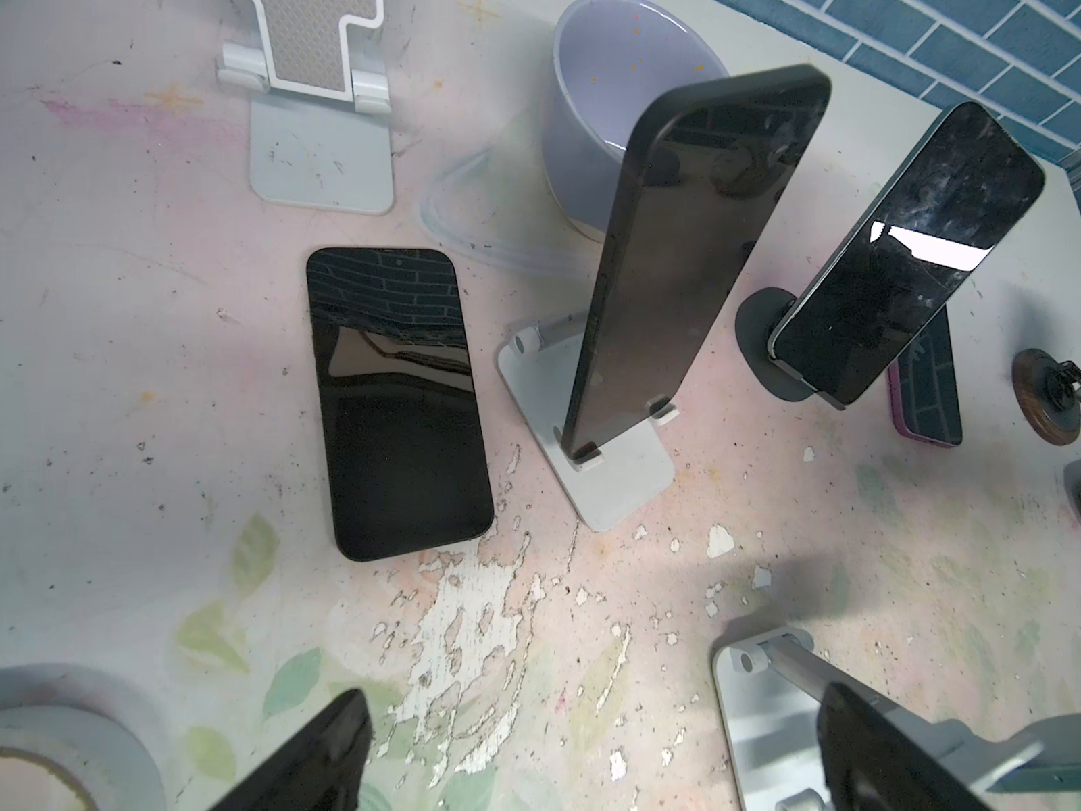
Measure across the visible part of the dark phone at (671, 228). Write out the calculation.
Physical span ~ 13.6 cm
Endpoints: (560, 440), (754, 73)
Apparent span = sqrt((754 - 560)**2 + (440 - 73)**2) = 415 px
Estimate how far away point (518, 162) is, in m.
0.30
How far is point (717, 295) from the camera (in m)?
0.18
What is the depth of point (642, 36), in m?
0.27
